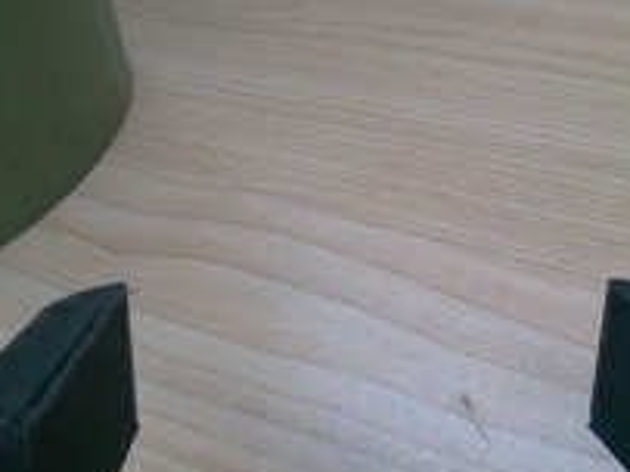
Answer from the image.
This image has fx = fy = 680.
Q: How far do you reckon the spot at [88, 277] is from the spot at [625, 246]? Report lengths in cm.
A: The spot at [88, 277] and the spot at [625, 246] sit about 12.8 centimetres from each other.
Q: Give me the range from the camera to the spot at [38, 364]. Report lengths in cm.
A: The camera sees the spot at [38, 364] at a depth of 7.2 centimetres.
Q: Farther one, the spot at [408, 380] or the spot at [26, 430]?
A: Depth comparison of the spot at [408, 380] and the spot at [26, 430]: the farther is the spot at [408, 380].
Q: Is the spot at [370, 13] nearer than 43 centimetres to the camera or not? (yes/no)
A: yes
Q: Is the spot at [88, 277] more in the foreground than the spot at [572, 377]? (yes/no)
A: no
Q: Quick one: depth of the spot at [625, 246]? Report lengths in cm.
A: In camera coordinates, the spot at [625, 246] has a depth of 15.1 centimetres.
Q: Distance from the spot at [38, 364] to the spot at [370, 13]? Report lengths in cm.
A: The 3D distance between the spot at [370, 13] and the spot at [38, 364] comes to 19.7 centimetres.
